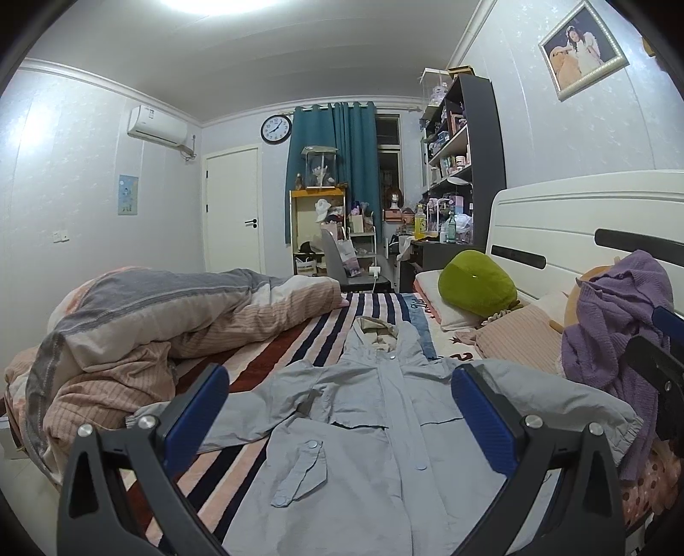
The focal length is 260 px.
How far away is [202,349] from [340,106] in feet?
10.344

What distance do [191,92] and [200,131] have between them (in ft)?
3.056

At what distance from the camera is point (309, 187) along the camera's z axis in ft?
9.419

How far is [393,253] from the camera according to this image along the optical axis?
8.855 ft

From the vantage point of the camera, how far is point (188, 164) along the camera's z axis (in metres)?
2.799

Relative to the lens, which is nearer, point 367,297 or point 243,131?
point 367,297

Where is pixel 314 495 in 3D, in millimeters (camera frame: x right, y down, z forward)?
(-36, 301, 292)

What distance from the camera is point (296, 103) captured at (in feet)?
9.022

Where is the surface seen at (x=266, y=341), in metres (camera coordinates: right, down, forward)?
(-0.254, 0.183, 0.877)

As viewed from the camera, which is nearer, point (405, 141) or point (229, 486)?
point (229, 486)

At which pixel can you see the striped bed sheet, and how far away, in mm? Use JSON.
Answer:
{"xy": [273, 355], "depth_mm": 783}

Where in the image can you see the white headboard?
(576,231)

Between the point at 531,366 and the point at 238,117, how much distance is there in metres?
3.954

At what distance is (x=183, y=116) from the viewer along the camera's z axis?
2426 mm

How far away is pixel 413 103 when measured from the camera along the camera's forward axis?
8.597ft

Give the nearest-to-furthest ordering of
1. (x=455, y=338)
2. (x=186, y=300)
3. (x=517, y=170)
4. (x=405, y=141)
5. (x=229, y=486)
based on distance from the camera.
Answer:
(x=229, y=486) < (x=186, y=300) < (x=455, y=338) < (x=517, y=170) < (x=405, y=141)

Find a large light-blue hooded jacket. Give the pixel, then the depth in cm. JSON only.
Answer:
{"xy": [363, 428], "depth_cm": 45.7}

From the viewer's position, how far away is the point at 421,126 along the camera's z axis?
2675mm

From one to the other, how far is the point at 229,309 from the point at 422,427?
25.61 inches

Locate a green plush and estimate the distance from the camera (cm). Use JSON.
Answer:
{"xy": [476, 282], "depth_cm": 87.1}

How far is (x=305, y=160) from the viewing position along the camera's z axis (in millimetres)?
2851
